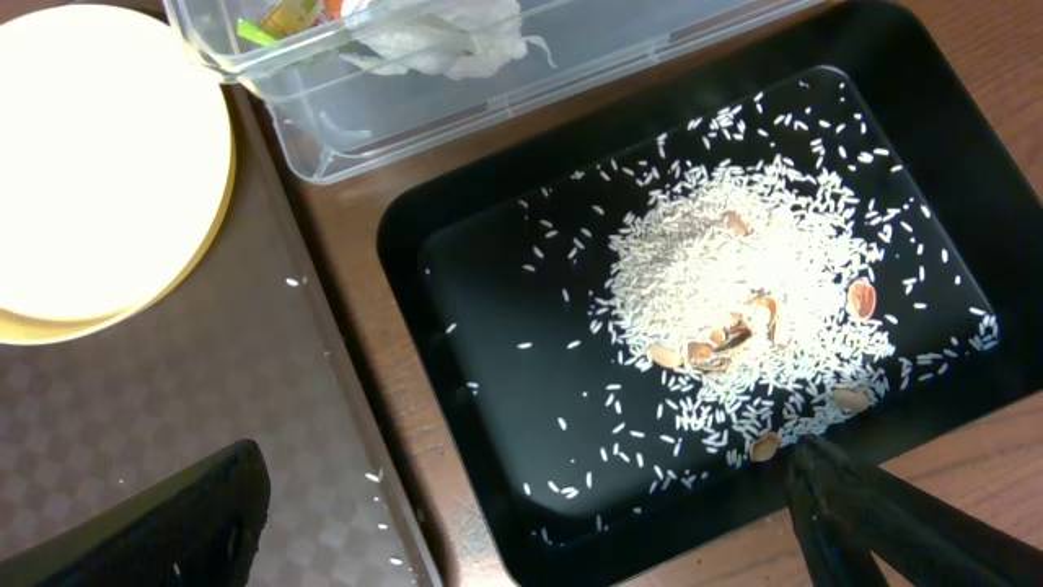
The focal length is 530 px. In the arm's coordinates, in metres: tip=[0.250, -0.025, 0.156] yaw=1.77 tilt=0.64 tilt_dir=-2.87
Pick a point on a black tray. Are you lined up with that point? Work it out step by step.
Black tray: at (859, 54)
Where the gripper would land, going straight down: (536, 434)
Error right in the picture ≈ 0.164 m
Error up in the picture ≈ 0.187 m
Picture right, in the arm's axes = (cos(yaw), sin(yaw)) = (cos(1.77), sin(1.77)) = (-0.198, 0.980)
Picture up, in the arm's axes = (-sin(yaw), cos(yaw)) = (-0.980, -0.198)
Move = error right · picture right + error up · picture up = 0.164 · (-0.198, 0.980) + 0.187 · (-0.980, -0.198) = (-0.216, 0.124) m
Goal = tip + move = (0.250, -0.025) + (-0.216, 0.124) = (0.034, 0.099) m
Distance to move = √((-0.216)² + 0.124²) = 0.249 m
Lined up (within 0.02 m)? 0.249 ≥ 0.02, so no
